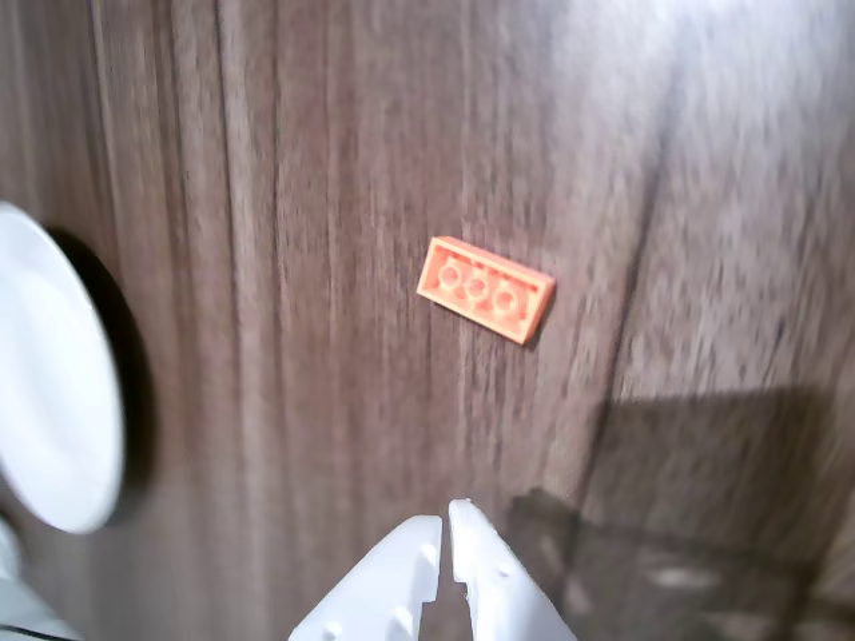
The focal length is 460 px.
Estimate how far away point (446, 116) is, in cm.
13.5
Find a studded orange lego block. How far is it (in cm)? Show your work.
Position in the image: (485, 289)
Edge pixels: (470, 320), (497, 255)
Size in the image = √((497 − 470)² + (320 − 255)²) = 70 px
Physical size ≈ 1.9 cm
Distance from the camera = focal length × physical size ÷ size in the image = 460 × 1.9 ÷ 70 = 12.5 cm
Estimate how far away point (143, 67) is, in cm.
21.1
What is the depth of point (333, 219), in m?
0.169
